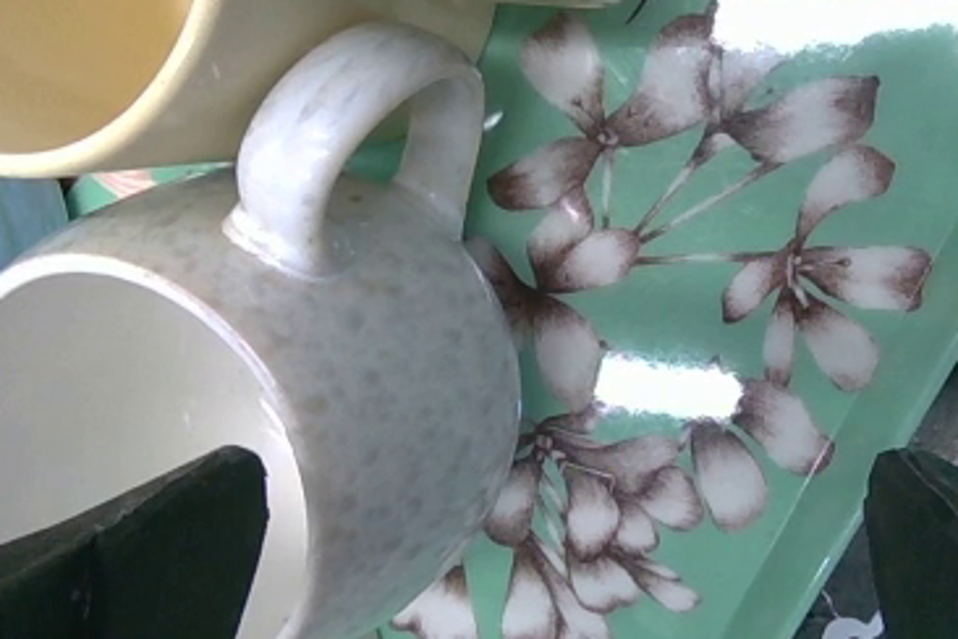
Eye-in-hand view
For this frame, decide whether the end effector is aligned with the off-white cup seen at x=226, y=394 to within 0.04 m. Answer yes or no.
No.
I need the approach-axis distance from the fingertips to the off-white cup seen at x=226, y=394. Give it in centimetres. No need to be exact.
6
